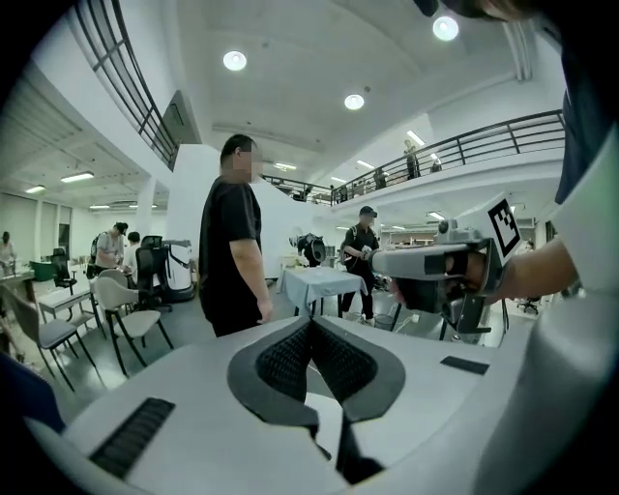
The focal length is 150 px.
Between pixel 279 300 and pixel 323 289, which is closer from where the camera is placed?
pixel 323 289

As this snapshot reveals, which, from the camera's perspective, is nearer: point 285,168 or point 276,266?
point 276,266

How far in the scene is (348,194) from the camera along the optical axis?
695.7cm

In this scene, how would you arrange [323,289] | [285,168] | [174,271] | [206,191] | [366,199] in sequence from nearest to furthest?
[323,289] → [174,271] → [206,191] → [366,199] → [285,168]

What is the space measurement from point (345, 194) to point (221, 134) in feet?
23.929

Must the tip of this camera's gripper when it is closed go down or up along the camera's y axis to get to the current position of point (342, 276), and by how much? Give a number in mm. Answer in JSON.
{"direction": "down", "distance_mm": 318}

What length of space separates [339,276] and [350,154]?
8214 millimetres

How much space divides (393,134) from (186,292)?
30.843ft

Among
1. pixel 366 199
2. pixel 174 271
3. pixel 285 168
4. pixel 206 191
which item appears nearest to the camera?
pixel 174 271

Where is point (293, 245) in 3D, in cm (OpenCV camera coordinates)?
(-57.3, -2.5, 496.6)

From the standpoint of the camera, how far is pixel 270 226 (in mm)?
4429

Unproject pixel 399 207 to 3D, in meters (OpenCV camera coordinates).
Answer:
(3.181, -1.369, 4.650)

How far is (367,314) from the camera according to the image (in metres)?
2.053

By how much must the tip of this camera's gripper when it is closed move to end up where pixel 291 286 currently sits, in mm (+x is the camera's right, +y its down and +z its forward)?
(-246, 468, 1706)

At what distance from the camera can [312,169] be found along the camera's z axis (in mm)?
9571

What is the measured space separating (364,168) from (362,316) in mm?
9446

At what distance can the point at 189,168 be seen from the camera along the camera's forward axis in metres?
3.243

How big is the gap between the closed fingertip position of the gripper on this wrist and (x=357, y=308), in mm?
2840

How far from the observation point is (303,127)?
5.768 m

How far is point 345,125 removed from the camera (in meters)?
5.387

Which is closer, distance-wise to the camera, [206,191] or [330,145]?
[206,191]

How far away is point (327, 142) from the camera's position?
6765 mm

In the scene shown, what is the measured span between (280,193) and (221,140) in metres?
5.823

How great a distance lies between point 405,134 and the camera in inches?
203.81

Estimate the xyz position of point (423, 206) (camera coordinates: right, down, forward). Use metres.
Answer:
(3.860, -1.353, 4.207)

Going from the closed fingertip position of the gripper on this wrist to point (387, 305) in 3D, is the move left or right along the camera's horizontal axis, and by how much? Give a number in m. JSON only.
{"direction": "right", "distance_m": 1.625}

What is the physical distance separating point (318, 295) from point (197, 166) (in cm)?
478.7
